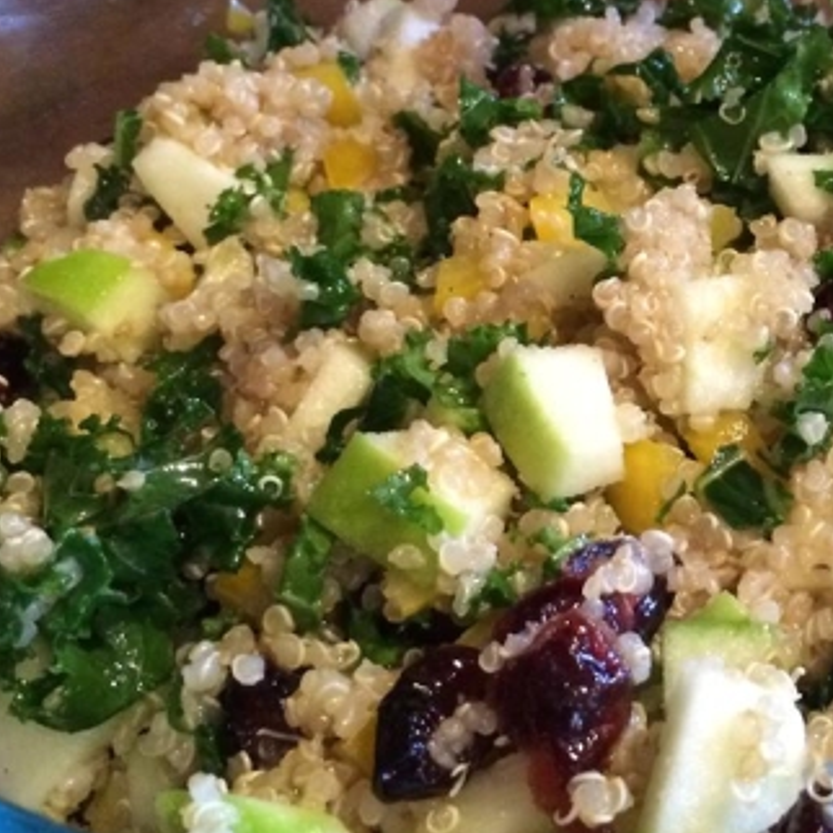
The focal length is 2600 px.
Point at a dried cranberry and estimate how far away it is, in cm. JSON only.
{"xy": [565, 694], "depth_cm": 23.1}
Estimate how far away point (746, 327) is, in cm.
25.9
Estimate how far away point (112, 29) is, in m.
0.333
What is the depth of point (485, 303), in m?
0.267
